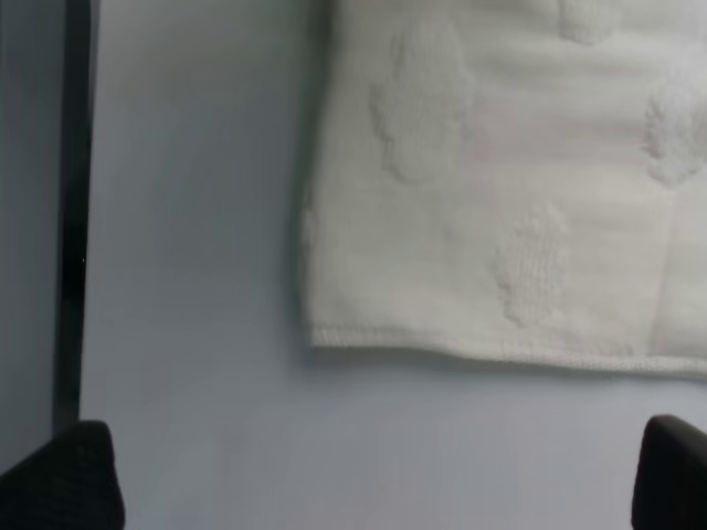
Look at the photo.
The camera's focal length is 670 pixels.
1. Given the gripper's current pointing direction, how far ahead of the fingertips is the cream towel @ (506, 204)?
roughly 10.8 cm
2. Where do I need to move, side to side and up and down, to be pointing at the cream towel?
right 4.9 cm; up 0.8 cm
